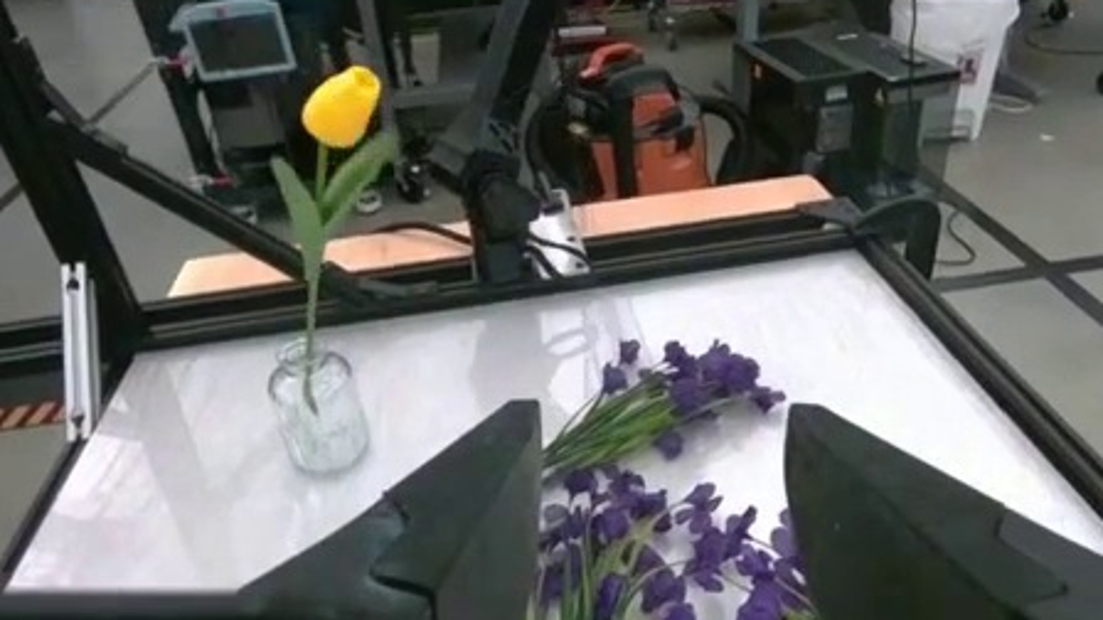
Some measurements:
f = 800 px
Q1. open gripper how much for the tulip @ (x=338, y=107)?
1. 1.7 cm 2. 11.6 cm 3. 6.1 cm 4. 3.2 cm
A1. 4.

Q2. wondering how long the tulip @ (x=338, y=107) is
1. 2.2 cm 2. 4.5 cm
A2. 2.

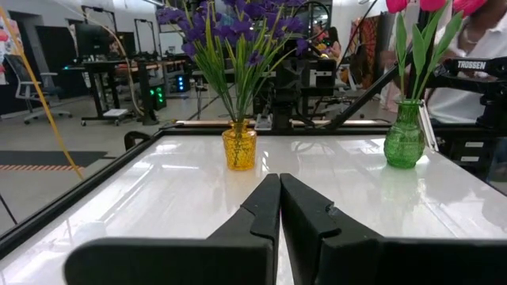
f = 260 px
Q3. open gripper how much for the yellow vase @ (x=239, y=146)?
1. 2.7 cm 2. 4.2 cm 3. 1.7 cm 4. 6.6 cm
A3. 4.

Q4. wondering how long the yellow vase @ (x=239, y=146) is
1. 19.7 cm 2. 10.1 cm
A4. 2.

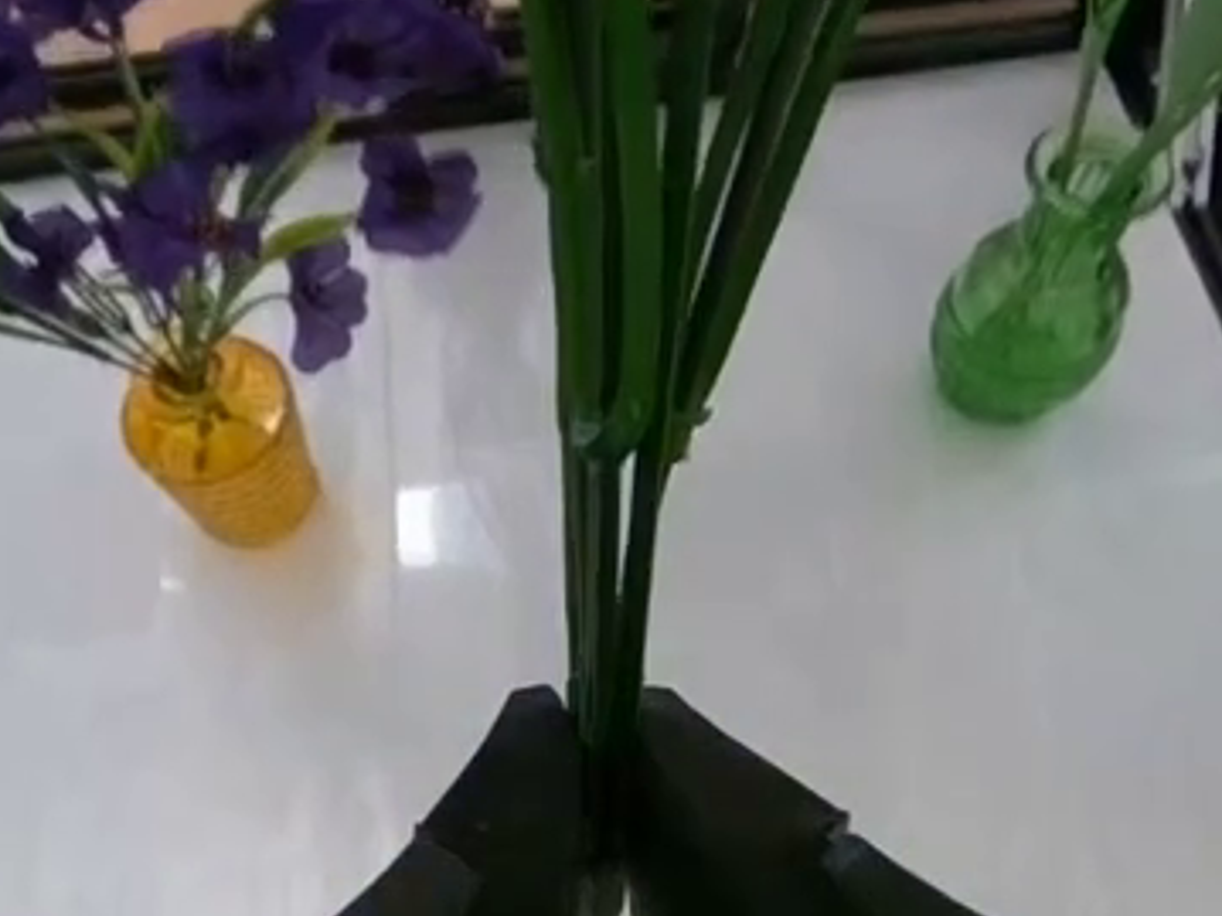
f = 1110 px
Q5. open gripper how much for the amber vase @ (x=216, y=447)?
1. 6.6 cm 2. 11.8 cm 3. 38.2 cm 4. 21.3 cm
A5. 1.

